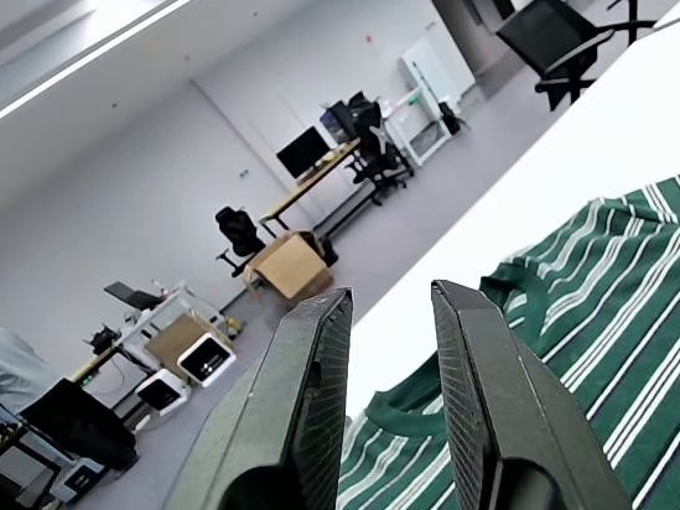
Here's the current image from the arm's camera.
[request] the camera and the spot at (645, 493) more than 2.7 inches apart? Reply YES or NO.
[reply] YES
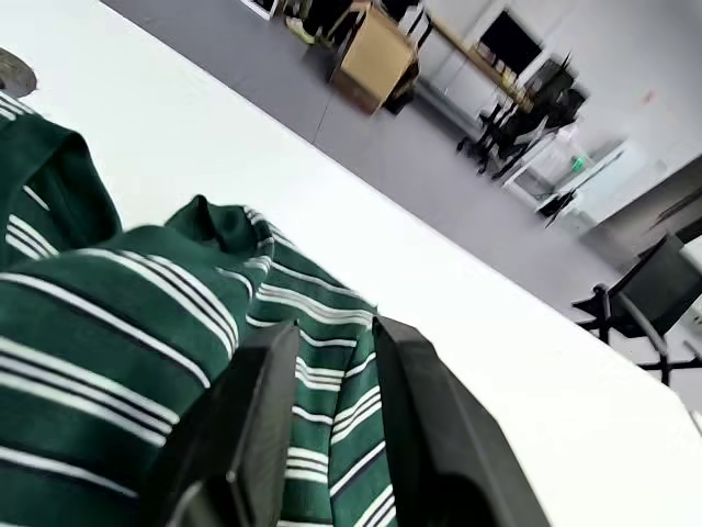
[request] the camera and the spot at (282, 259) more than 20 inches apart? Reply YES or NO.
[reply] NO
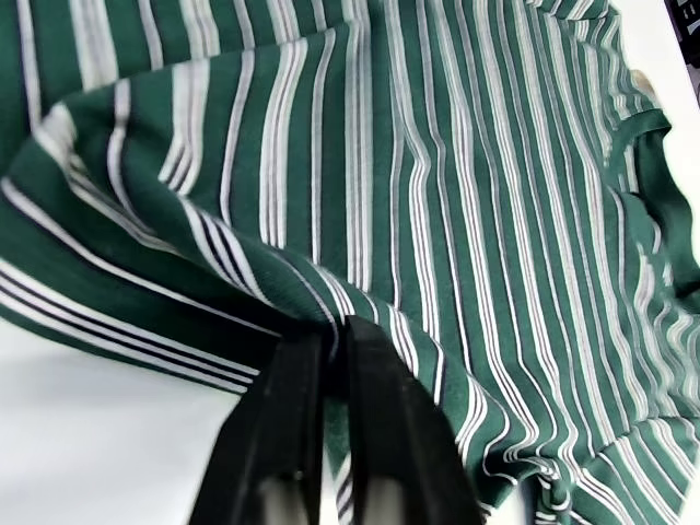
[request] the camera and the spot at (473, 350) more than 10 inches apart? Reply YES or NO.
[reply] NO
